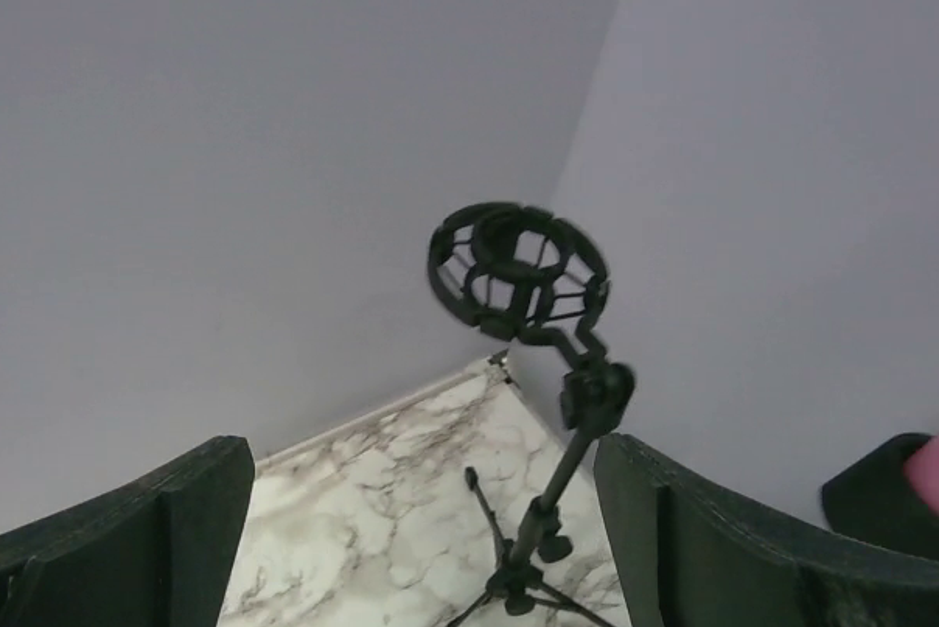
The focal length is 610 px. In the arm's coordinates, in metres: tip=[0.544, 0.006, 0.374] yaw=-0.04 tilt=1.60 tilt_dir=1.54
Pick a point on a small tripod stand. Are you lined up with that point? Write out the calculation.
Small tripod stand: at (596, 391)
Going straight down, the gripper lands: below the image
Offset right in the image: about 0.079 m
Offset up in the image: about 0.084 m
Image right, in the arm's axes = (cos(yaw), sin(yaw)) = (cos(-0.04), sin(-0.04)) = (0.999, -0.040)
Image up, in the arm's axes = (-sin(yaw), cos(yaw)) = (0.040, 0.999)
Move = offset right * image right + offset up * image up = 0.079 * (0.999, -0.040) + 0.084 * (0.040, 0.999) = (0.082, 0.081) m
New position = tip + move = (0.544, 0.006) + (0.082, 0.081) = (0.626, 0.087) m
Length of the move = sqrt(0.082^2 + 0.081^2) = 0.115 m
Lined up (within 0.02 m)? 0.115 >= 0.02, so no
